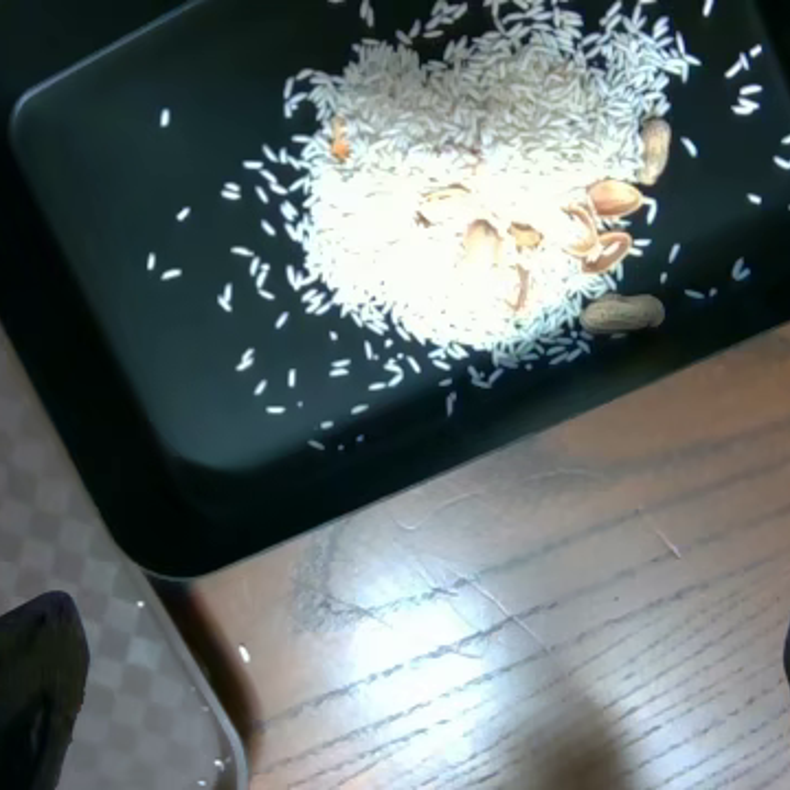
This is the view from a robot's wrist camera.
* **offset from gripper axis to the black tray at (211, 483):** Left by 79 millimetres, down by 70 millimetres.
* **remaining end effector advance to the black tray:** 155 millimetres.
